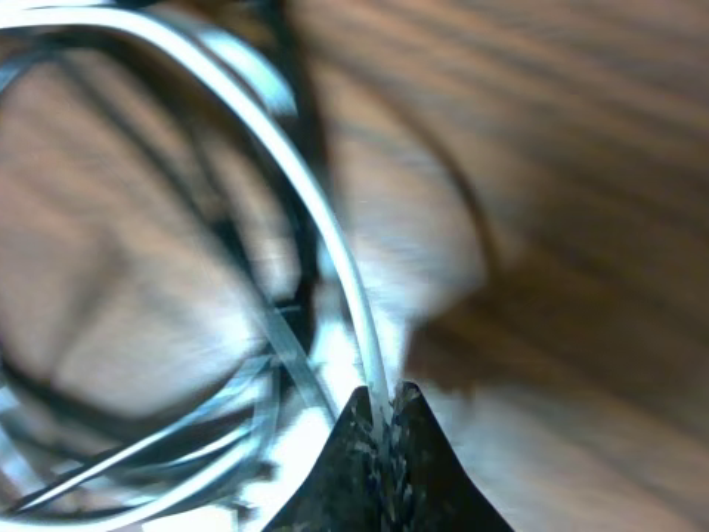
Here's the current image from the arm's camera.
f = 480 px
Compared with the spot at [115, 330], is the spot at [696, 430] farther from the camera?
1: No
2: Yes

1: No

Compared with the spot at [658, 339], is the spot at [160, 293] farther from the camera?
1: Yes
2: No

1: Yes

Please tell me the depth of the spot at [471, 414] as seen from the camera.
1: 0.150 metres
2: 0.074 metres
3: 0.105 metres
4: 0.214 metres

3: 0.105 metres

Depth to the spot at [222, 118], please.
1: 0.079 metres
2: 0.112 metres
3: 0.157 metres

2: 0.112 metres

